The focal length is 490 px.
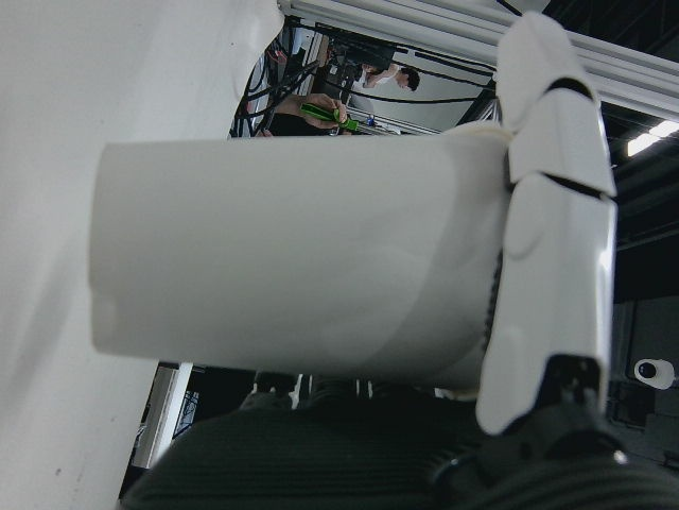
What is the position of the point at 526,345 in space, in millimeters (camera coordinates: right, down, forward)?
(28, 13, 74)

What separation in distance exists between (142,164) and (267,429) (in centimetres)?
7.2

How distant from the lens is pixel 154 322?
4.71 inches

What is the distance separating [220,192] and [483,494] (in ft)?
0.268

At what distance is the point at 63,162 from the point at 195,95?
0.617ft

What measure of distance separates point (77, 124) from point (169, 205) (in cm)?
14.3

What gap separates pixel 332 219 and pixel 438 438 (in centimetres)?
5.0

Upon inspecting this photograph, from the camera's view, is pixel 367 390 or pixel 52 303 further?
pixel 52 303

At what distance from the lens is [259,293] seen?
112 mm

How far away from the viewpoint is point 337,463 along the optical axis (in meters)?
0.082

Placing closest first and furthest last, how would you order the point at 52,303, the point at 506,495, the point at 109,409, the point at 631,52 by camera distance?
the point at 506,495, the point at 52,303, the point at 109,409, the point at 631,52

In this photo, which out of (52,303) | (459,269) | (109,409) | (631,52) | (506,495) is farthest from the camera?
(631,52)

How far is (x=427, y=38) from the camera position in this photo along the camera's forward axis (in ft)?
1.915

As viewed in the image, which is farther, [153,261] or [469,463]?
[153,261]

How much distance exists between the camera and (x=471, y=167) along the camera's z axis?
109 millimetres

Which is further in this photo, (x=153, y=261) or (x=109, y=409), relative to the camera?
(x=109, y=409)

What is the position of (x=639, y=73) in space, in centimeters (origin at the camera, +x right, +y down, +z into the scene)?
(35.5, -22.0, 58.3)

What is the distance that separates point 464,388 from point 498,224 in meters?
0.043

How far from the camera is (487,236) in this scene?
0.349ft

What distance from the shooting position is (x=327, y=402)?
0.357 feet

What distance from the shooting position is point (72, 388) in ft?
0.945

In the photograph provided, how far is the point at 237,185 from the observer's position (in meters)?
0.114

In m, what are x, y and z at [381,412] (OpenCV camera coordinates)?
(0.008, 0.031, 0.100)
